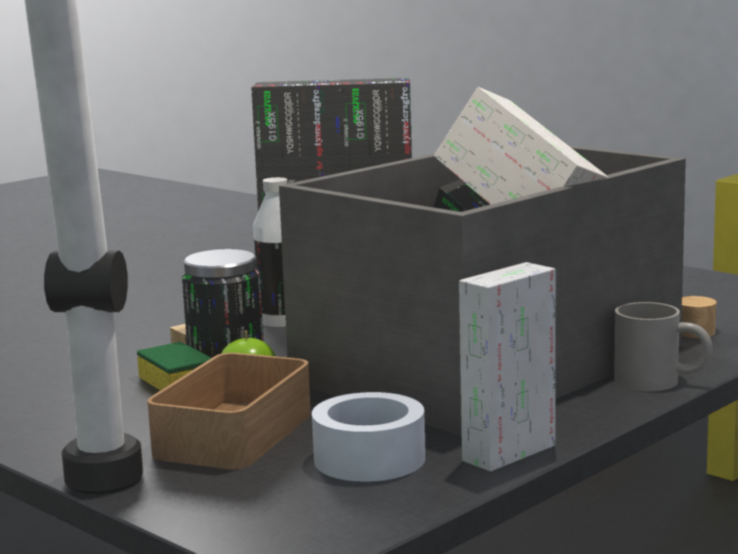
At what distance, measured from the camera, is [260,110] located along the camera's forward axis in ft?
5.681

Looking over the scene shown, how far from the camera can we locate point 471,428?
48.99 inches

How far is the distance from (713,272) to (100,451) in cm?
100.4

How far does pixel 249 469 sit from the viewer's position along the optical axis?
1.262m

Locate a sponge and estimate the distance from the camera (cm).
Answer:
(168, 363), 147.4 cm

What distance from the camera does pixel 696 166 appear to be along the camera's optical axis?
16.859 feet

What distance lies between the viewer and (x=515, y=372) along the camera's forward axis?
1236 millimetres

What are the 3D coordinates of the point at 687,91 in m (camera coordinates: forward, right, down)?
(5.034, 1.183, -0.686)

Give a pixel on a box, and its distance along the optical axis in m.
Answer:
(507, 364), 1.227 m

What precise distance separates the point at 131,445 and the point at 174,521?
4.30 inches

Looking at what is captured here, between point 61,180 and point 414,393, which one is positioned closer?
point 61,180

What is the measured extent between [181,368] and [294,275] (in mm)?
158

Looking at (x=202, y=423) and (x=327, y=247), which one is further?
(x=327, y=247)

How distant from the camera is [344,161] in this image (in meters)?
1.744

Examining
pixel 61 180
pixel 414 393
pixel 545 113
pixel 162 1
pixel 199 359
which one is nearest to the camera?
pixel 61 180

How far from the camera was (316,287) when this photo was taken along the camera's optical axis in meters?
1.437

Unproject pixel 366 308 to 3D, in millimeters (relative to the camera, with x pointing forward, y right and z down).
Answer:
(1388, -3, 32)

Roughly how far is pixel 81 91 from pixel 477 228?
392 millimetres

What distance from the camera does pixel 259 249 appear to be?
169.4 centimetres
